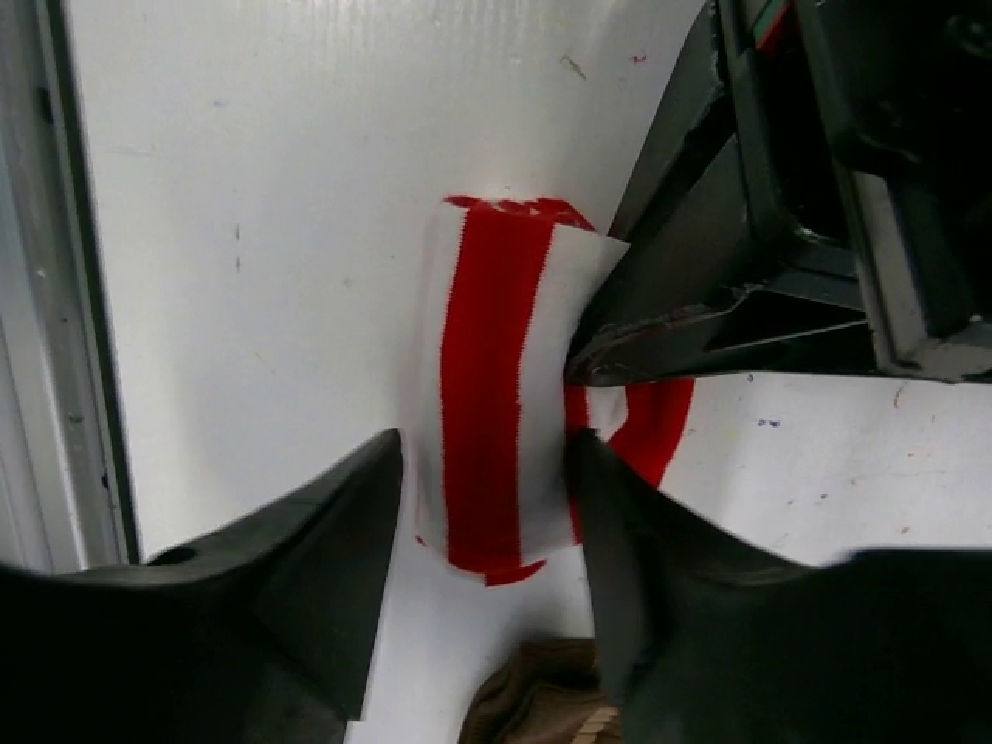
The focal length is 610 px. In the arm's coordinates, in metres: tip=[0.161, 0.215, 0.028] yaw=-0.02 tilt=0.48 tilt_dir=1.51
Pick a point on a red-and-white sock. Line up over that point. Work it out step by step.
Red-and-white sock: at (493, 409)
Spot straight below the gripper: (486, 444)
Gap right in the image: about 0.002 m
Gap up in the image: about 0.016 m
Image right, in the arm's axes = (cos(yaw), sin(yaw)) = (cos(-0.02), sin(-0.02)) = (1.000, -0.020)
Image up, in the arm's axes = (-sin(yaw), cos(yaw)) = (0.020, 1.000)
Move = gap right * image right + gap up * image up = 0.002 * (1.000, -0.020) + 0.016 * (0.020, 1.000) = (0.002, 0.016) m
Target = tip + move = (0.161, 0.215) + (0.002, 0.016) = (0.163, 0.231) m
Distance to move = sqrt(0.002^2 + 0.016^2) = 0.016 m
Lined up already (within 0.02 m)? 0.016 < 0.02, so yes
